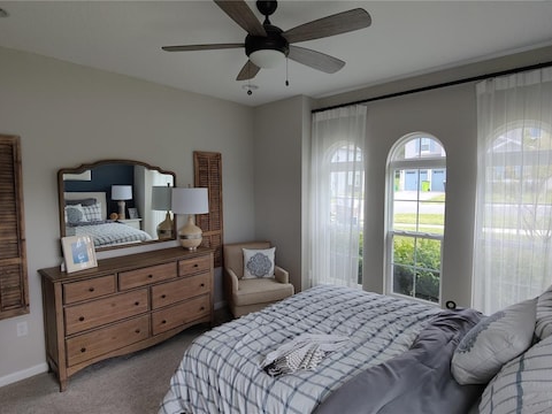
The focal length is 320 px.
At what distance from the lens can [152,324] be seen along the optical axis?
2.96 meters

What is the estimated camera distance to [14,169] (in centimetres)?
251

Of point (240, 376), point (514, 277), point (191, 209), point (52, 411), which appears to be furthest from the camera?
point (191, 209)

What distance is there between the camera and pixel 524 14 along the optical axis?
2090 mm

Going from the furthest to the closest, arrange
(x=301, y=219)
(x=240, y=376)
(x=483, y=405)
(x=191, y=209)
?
1. (x=301, y=219)
2. (x=191, y=209)
3. (x=240, y=376)
4. (x=483, y=405)

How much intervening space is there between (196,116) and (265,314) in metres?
2.51

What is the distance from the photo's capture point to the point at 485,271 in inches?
112

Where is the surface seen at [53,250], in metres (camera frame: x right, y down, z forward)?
(-1.91, 0.37, 2.75)

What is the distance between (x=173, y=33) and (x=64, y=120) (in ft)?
4.25

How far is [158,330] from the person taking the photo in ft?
9.86

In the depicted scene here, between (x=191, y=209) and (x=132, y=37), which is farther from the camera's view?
(x=191, y=209)

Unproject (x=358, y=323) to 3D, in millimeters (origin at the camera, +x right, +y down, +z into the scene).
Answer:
(543, 771, 2125)

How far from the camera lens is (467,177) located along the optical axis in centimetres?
296

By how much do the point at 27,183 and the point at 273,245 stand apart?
8.90ft

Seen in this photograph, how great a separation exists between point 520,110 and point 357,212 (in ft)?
5.64

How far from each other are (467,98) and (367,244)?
1736 millimetres

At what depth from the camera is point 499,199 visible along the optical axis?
2.74m

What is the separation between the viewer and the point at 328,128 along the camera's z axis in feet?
12.7

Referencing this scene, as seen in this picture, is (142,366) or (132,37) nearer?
(132,37)

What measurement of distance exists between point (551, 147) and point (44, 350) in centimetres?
445

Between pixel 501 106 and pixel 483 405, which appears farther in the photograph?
pixel 501 106

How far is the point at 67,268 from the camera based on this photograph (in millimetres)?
2627

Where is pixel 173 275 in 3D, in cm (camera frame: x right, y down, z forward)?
(-100, 67, 313)
